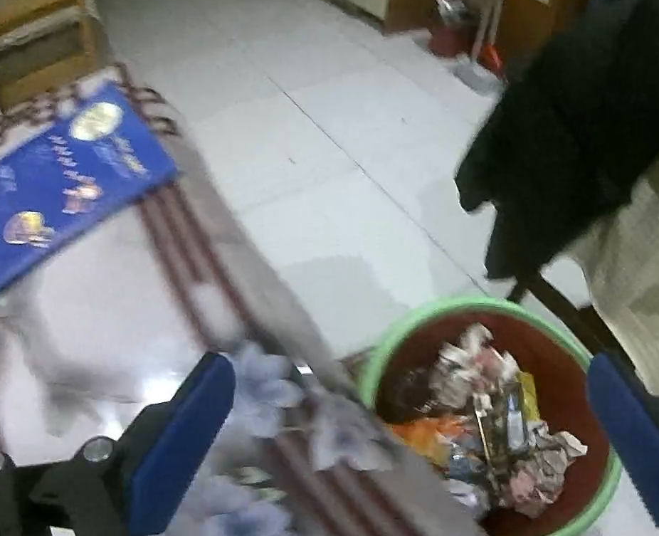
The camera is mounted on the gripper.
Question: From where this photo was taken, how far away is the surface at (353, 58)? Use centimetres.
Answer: Maybe 201.9 cm.

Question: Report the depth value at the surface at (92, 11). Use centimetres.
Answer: I'd say 156.6 cm.

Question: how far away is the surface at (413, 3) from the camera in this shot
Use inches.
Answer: About 83.3 in from the camera.

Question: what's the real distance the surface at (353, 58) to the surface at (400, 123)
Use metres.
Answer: Just about 0.594 m.

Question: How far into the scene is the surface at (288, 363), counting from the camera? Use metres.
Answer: Approximately 0.287 m.

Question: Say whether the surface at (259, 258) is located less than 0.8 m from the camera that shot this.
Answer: Yes

